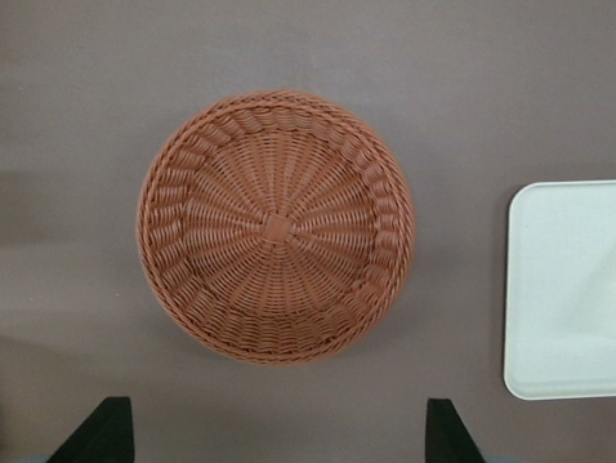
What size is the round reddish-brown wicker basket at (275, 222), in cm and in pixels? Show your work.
Physical size: about 28.9 cm
Edges: (137, 226), (413, 226)
Size in the image = 413 - 137 = 276 px
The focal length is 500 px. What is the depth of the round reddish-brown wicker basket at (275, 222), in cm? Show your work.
Depth = focal length * physical size / size in the image = 500 * 28.9 / 276 = 52.4 cm
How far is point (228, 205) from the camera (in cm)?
56.3
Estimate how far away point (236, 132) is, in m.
0.541
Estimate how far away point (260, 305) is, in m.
0.583
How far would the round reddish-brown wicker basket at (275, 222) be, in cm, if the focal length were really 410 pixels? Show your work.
Depth = focal length * physical size / size in the image = 410 * 28.9 / 276 = 42.9 cm
